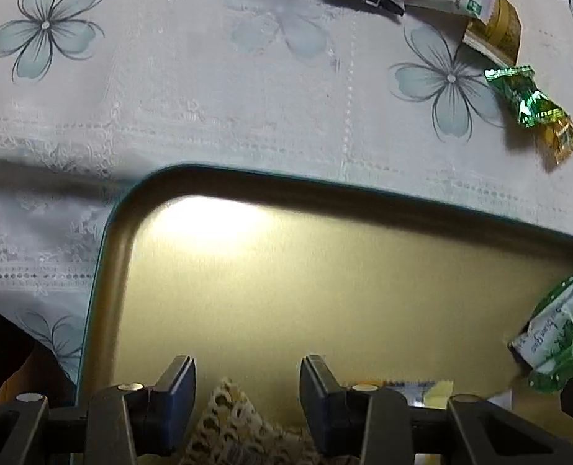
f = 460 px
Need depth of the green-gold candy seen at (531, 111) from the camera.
23.8 centimeters
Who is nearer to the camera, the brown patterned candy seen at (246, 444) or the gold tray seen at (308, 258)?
the brown patterned candy
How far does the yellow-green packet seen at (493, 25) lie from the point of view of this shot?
24.3 centimeters
